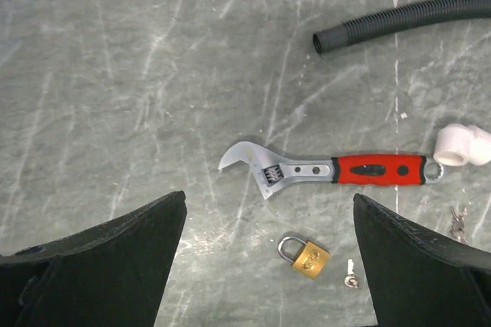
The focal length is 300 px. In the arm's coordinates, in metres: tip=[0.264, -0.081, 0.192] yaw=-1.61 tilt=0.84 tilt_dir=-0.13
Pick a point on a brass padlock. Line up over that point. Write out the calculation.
Brass padlock: at (309, 262)
Spot straight below the gripper: (258, 173)
Gap right in the picture ≈ 0.059 m
Gap up in the picture ≈ -0.102 m
Picture right, in the arm's axes = (cos(yaw), sin(yaw)) = (cos(-1.61), sin(-1.61)) = (-0.039, -0.999)
Picture up, in the arm's axes = (-sin(yaw), cos(yaw)) = (0.999, -0.039)
Move = gap right × picture right + gap up × picture up = 0.059 × (-0.039, -0.999) + (-0.102) × (0.999, -0.039) = (-0.104, -0.055) m
New position = tip + move = (0.264, -0.081) + (-0.104, -0.055) = (0.160, -0.136) m
Length of the move = √((-0.104)² + (-0.055)²) = 0.118 m
Lined up before the move (within 0.02 m)? 0.118 ≥ 0.02, so no
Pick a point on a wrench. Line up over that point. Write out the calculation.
Wrench: at (363, 169)
Spot straight below the gripper: (258, 173)
Gap right in the picture ≈ 0.115 m
Gap up in the picture ≈ 0.005 m
Picture right, in the arm's axes = (cos(yaw), sin(yaw)) = (cos(-1.61), sin(-1.61)) = (-0.039, -0.999)
Picture up, in the arm's axes = (-sin(yaw), cos(yaw)) = (0.999, -0.039)
Move = gap right × picture right + gap up × picture up = 0.115 × (-0.039, -0.999) + 0.005 × (0.999, -0.039) = (0.001, -0.115) m
New position = tip + move = (0.264, -0.081) + (0.001, -0.115) = (0.265, -0.196) m
Length of the move = √(0.001² + (-0.115)²) = 0.115 m
Lined up before the move (within 0.02 m)? 0.115 ≥ 0.02, so no
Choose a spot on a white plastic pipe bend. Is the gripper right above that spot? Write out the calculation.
White plastic pipe bend: at (468, 146)
Spot straight below the gripper: (258, 173)
Gap right in the picture ≈ 0.218 m
Gap up in the picture ≈ 0.032 m
Picture right, in the arm's axes = (cos(yaw), sin(yaw)) = (cos(-1.61), sin(-1.61)) = (-0.039, -0.999)
Picture up, in the arm's axes = (-sin(yaw), cos(yaw)) = (0.999, -0.039)
Move = gap right × picture right + gap up × picture up = 0.218 × (-0.039, -0.999) + 0.032 × (0.999, -0.039) = (0.023, -0.219) m
New position = tip + move = (0.264, -0.081) + (0.023, -0.219) = (0.287, -0.300) m
Length of the move = √(0.023² + (-0.219)²) = 0.220 m
Lined up (within 0.02 m)? 0.220 ≥ 0.02, so no
